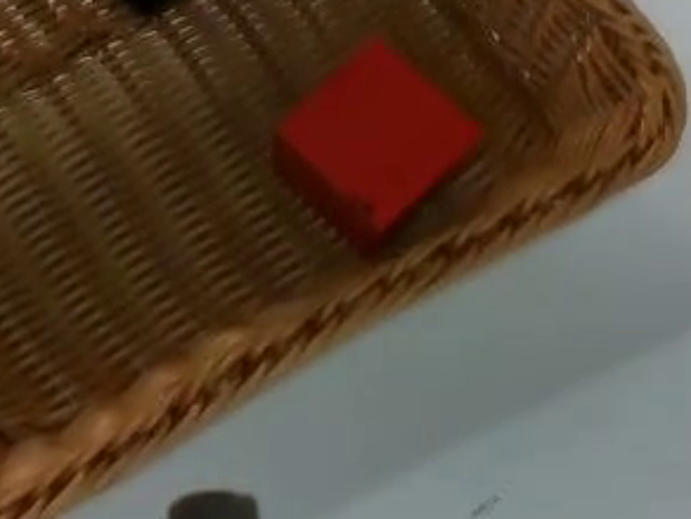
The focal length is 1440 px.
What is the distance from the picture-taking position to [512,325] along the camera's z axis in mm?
531

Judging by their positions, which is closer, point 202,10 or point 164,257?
point 164,257

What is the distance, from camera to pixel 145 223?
518mm

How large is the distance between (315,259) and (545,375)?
3.57 inches

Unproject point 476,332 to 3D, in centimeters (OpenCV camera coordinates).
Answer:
(4.7, 2.6, 52.8)

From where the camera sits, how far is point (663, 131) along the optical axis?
0.494m

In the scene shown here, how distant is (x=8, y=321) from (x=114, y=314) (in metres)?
0.038

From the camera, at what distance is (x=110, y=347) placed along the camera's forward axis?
0.501 meters

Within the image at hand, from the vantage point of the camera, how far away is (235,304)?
1.677 ft

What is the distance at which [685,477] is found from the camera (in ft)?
1.694

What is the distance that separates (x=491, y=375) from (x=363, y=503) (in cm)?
6.6

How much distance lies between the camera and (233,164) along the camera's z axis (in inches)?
20.84

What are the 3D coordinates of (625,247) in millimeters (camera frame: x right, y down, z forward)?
(102, -5, 546)

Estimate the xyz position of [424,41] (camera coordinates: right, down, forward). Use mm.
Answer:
(30, -84, 557)

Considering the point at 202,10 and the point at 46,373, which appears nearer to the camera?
the point at 46,373

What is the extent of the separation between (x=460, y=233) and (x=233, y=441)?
10.8 cm

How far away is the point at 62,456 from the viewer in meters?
0.456

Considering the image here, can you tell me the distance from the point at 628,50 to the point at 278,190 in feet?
0.429

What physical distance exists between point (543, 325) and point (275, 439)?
0.347 feet

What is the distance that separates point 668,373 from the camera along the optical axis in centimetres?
53.0
